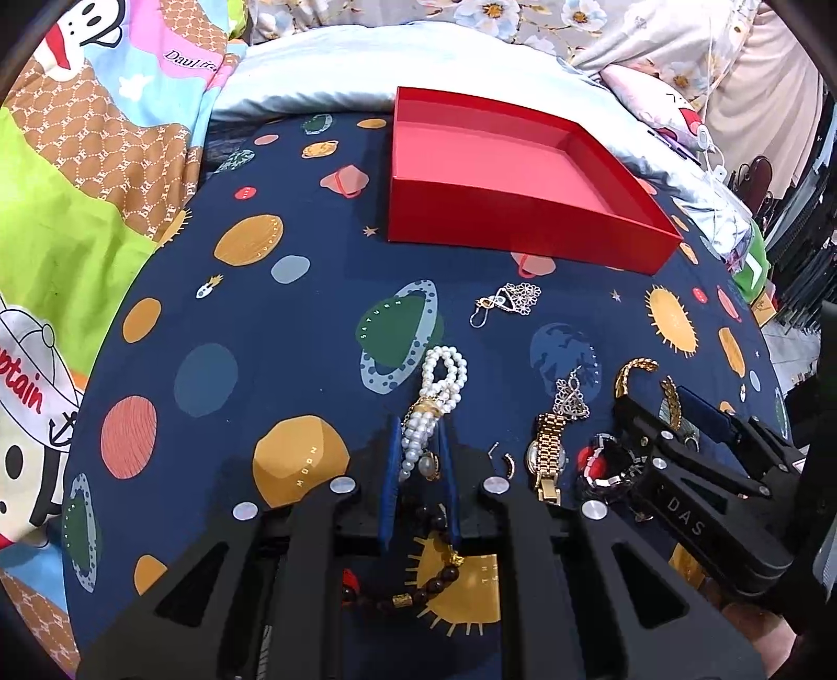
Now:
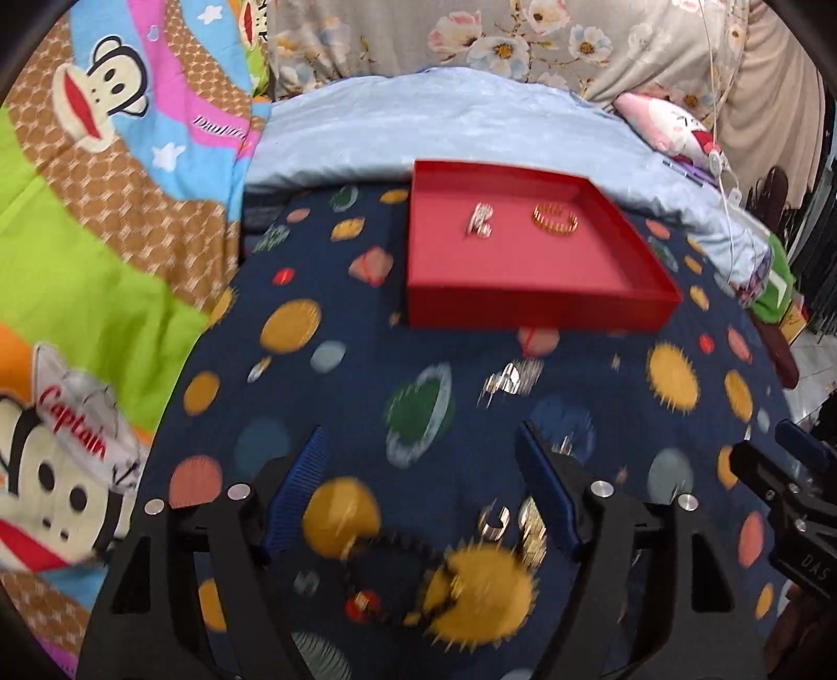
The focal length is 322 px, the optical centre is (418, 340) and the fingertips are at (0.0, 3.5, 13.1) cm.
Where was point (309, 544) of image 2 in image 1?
[264, 498]
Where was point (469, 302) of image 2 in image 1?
[460, 207]
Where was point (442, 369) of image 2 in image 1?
[426, 285]
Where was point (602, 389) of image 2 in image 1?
[604, 322]
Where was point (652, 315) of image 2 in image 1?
[651, 252]
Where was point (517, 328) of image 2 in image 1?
[508, 250]
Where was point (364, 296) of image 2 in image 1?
[335, 209]
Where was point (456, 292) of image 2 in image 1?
[447, 193]
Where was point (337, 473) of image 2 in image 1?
[296, 411]
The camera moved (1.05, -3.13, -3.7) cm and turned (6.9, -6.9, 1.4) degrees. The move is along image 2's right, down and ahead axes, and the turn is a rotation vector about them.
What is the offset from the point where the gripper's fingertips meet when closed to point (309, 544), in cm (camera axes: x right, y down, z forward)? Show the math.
In image 1: (264, 498)
Lens distortion: too large to triangulate
Depth ≈ 15.1 cm
Right of the camera ≈ -6.3 cm
Down from the camera ≈ 11.8 cm
Offset = (right, down, depth) − fingertips = (-6.3, 11.8, 15.1) − (0.0, 3.5, 13.1) = (-6.3, 8.3, 2.0) cm
Between the fingers? no
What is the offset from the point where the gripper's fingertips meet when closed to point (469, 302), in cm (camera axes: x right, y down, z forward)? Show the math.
In image 1: (460, 207)
Lens distortion: too large to triangulate
Depth ≈ 22.3 cm
Right of the camera = (x − centre x) × depth ÷ focal length = (469 − 418) × 22.3 ÷ 322 = 3.5 cm
Down from the camera = (y − centre y) × depth ÷ focal length = (302 − 340) × 22.3 ÷ 322 = -2.6 cm
Offset = (right, down, depth) − fingertips = (3.5, -2.6, 22.3) − (0.0, 3.5, 13.1) = (3.5, -6.1, 9.2) cm
Between the fingers? no
